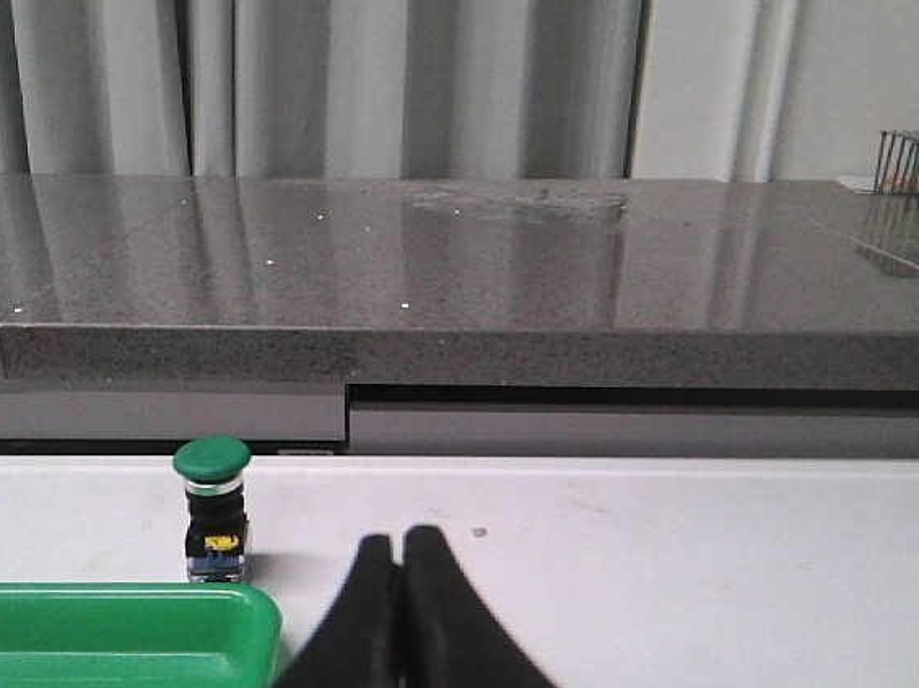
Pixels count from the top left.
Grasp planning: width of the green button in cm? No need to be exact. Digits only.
4
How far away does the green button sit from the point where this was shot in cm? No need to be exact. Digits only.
40
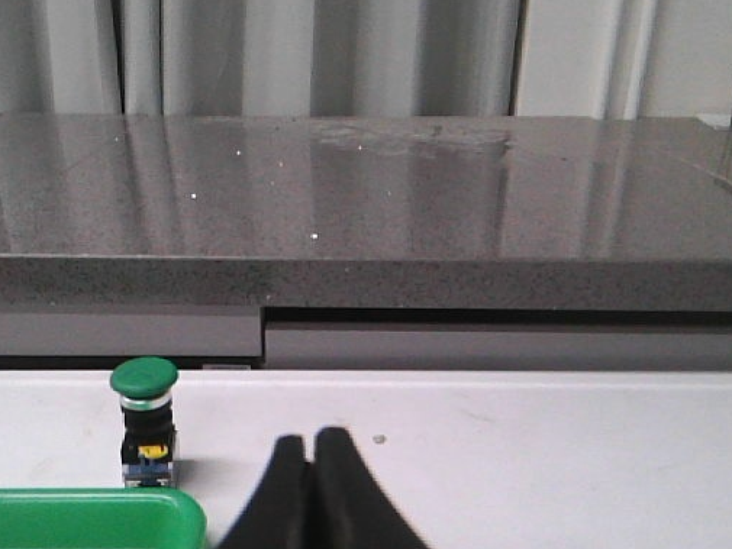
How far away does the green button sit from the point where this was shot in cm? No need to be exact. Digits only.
40
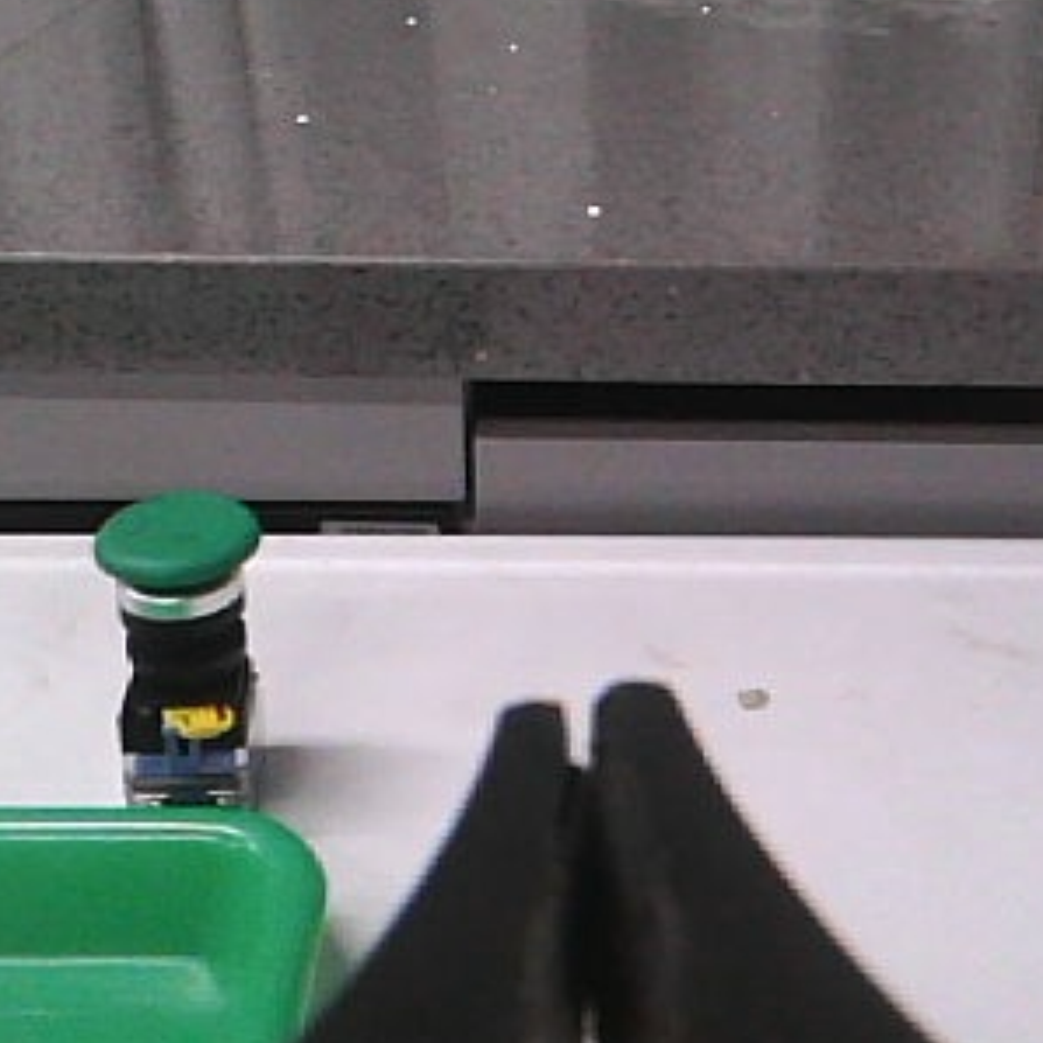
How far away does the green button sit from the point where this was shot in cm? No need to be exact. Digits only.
40
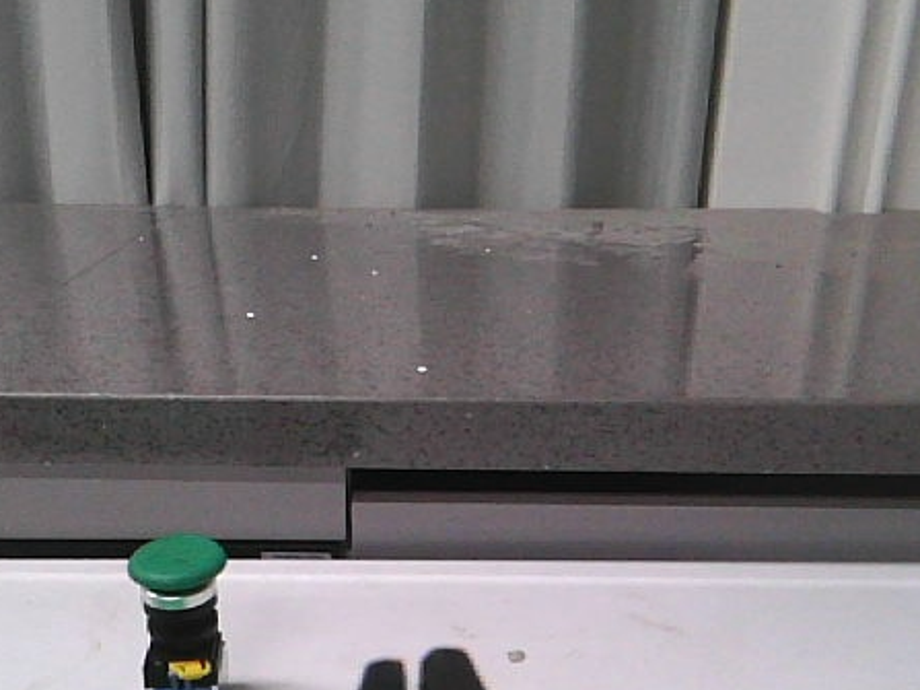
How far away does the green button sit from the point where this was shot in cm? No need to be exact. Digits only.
40
